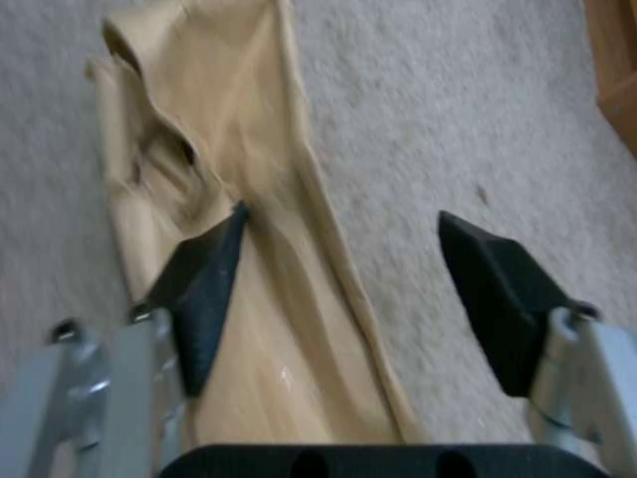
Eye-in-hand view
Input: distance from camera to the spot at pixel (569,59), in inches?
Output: 16.3 inches
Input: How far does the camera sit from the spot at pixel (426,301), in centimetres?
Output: 20.5 centimetres
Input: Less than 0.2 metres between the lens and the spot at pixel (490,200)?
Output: no
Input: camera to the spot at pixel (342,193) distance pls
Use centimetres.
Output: 19.3 centimetres
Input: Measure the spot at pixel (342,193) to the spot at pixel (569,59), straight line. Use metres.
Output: 0.416 metres
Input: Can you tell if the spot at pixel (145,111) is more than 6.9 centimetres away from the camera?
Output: yes
